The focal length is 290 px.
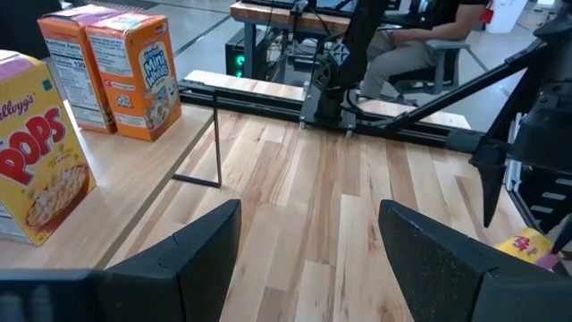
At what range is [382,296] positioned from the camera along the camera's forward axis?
371 mm

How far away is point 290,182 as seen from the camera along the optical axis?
20.56 inches

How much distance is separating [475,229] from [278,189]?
0.332m

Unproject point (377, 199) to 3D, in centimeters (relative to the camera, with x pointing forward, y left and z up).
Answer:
(50.8, -15.8, -6.2)

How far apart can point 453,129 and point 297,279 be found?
0.542 meters

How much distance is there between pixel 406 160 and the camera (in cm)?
60.3

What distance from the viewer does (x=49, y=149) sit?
0.217 m

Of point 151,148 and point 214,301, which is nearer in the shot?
point 214,301

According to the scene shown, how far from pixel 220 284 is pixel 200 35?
13.664ft

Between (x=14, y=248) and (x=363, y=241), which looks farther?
(x=363, y=241)

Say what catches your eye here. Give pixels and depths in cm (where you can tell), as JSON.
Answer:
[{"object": "shelf", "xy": [117, 170], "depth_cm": 29.5}, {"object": "seated person", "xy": [420, 45]}]

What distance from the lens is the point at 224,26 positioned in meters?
4.078

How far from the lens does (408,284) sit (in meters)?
0.086

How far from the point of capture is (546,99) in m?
0.263

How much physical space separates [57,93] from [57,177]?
0.216 feet

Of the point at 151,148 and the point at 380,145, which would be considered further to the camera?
the point at 380,145

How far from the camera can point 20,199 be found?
200mm

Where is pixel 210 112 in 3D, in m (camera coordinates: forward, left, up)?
(0.400, 0.107, 0.071)
